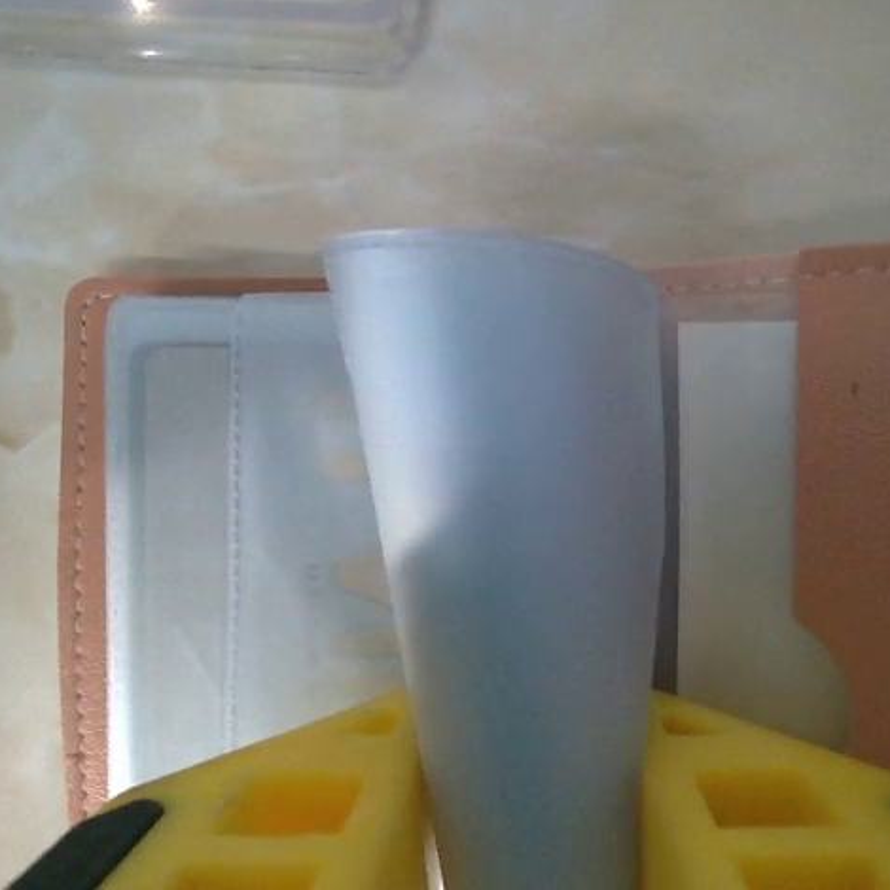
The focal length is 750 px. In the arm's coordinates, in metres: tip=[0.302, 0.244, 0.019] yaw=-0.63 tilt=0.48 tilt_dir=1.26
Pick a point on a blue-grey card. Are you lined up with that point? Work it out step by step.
Blue-grey card: at (508, 548)
Spot straight below the gripper: (531, 725)
Gap right in the image ≈ 0.002 m
Gap up in the image ≈ 0.025 m
Image right, in the arm's axes = (cos(yaw), sin(yaw)) = (cos(-0.63), sin(-0.63)) = (0.808, -0.589)
Image up, in the arm's axes = (-sin(yaw), cos(yaw)) = (0.589, 0.808)
Move = gap right × image right + gap up × image up = 0.002 × (0.808, -0.589) + 0.025 × (0.589, 0.808) = (0.016, 0.019) m
Goal = tip + move = (0.302, 0.244) + (0.016, 0.019) = (0.318, 0.263) m
Distance to move = √(0.016² + 0.019²) = 0.025 m
Lined up (within 0.02 m)? 0.025 ≥ 0.02, so no
